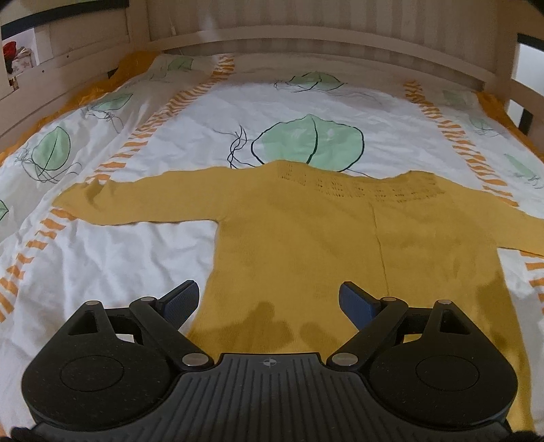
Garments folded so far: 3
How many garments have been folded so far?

3 garments

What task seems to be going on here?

A garment laid out on a bed seems to be getting folded.

Need depth of the bed sheet near 135,258 from the camera. Use centimetres.

28.1 centimeters

Tell me if the wooden headboard near 306,37 is nearer to the camera than 40 centimeters. Return a boolean.

false

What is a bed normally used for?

Sleeping or resting

What's the camera depth reading for the spot near 306,231? Use centimetres.

30.4 centimeters

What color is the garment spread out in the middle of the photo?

Yellow

